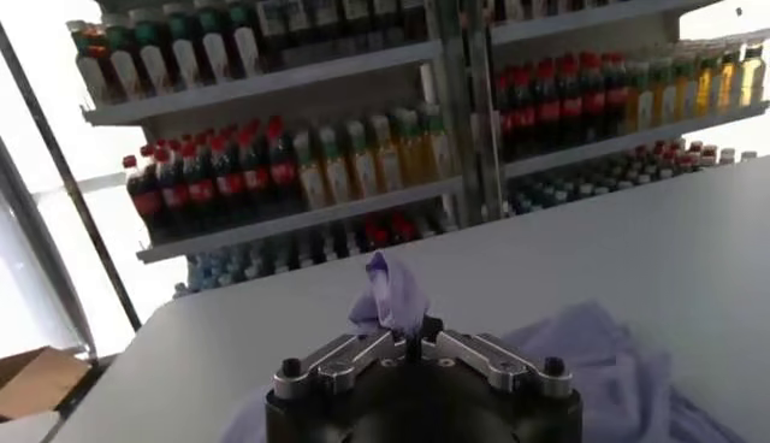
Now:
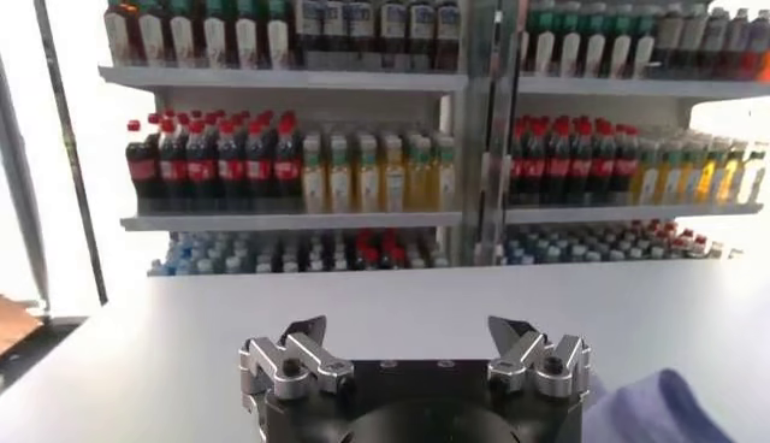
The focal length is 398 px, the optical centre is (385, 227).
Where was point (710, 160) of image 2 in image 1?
[704, 69]
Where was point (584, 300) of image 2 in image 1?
[590, 235]
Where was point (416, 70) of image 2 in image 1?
[390, 45]
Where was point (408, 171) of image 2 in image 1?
[400, 148]
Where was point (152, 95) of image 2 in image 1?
[140, 129]
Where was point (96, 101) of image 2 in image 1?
[90, 146]
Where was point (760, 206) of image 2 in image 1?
[766, 104]
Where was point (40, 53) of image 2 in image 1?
[26, 113]
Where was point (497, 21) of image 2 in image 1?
out of view
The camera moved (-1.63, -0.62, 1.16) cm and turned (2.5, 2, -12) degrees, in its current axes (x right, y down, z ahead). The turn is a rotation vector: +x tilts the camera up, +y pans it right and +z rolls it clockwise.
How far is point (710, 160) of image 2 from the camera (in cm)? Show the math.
Match in image 1: (704, 69)
Lens distortion: small
Without the rotation = (704, 69) rotated by (-2.5, -2, 12) degrees = (701, 158)
Disparity in x = 701 - 710 = -9 px, too small to triangulate
Depth by eye: about 118.4 cm
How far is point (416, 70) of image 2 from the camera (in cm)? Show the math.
Match in image 1: (390, 45)
Lens distortion: small
Without the rotation = (390, 45) rotated by (-2.5, -2, 12) degrees = (411, 69)
Disparity in x = 411 - 416 = -5 px, too small to triangulate
Depth by eye: about 103.4 cm
